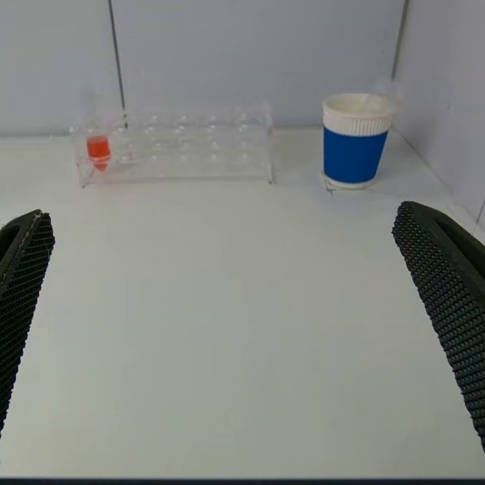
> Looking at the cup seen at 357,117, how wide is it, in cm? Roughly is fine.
6 centimeters
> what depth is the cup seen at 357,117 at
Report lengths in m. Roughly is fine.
0.46 meters
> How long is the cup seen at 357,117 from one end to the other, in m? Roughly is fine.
0.11 meters
